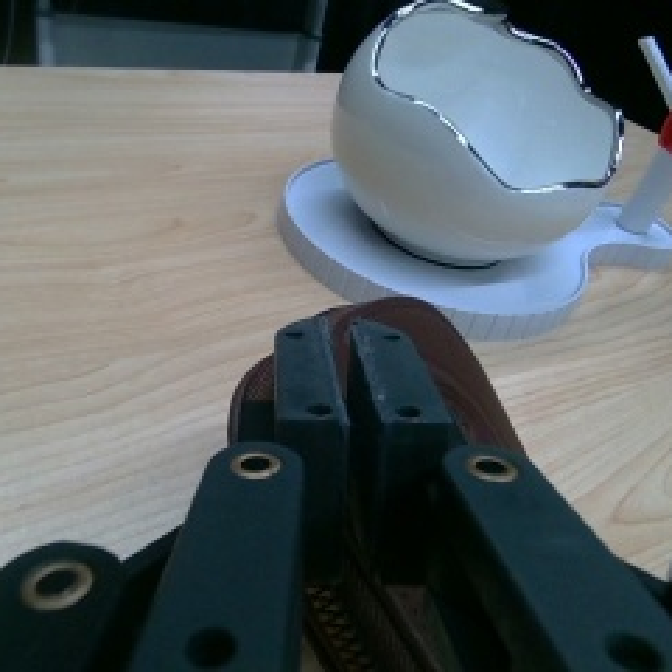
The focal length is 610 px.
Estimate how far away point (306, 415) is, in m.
0.079
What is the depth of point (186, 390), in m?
0.223
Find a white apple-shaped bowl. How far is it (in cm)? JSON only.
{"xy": [471, 91], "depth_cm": 32.4}
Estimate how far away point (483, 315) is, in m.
0.274
